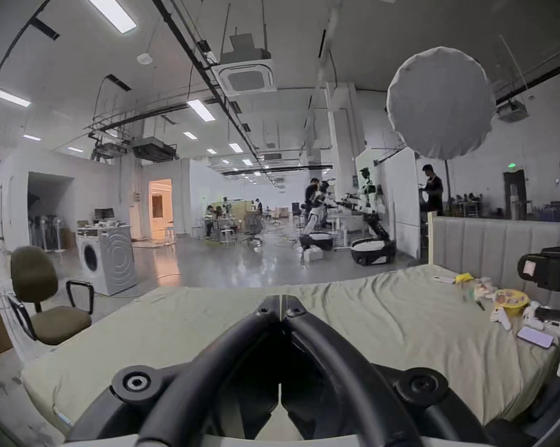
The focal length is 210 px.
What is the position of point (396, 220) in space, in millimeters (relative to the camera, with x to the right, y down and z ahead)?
(2151, -34, 3476)

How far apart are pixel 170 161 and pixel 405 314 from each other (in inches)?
324.92

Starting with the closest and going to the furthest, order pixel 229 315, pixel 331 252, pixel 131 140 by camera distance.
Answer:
1. pixel 229 315
2. pixel 331 252
3. pixel 131 140

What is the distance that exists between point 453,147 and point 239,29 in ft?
16.98

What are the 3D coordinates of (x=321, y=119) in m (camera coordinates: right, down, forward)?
(1.585, -3.904, 7.089)

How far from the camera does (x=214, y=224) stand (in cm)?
671.6

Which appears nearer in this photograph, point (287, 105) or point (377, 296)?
point (377, 296)

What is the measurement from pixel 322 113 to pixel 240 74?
4983 millimetres

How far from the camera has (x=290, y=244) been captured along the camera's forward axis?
544.0 cm

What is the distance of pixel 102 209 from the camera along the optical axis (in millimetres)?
5423

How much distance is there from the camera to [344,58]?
14.979 feet

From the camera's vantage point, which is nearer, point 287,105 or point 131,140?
point 131,140

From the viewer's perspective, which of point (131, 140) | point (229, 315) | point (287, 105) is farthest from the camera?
point (287, 105)

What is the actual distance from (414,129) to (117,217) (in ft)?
28.26

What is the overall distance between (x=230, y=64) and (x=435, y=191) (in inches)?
178.39

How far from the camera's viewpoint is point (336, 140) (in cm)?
611.6

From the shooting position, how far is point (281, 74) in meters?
5.45

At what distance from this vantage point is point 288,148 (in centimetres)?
806.7

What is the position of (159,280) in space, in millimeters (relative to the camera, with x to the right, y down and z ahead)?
(-1833, 910, 2777)

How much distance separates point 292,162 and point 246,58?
18.018 ft

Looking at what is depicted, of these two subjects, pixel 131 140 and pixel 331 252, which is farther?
pixel 131 140

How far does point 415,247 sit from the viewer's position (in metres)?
2.74

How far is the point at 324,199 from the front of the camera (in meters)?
4.26
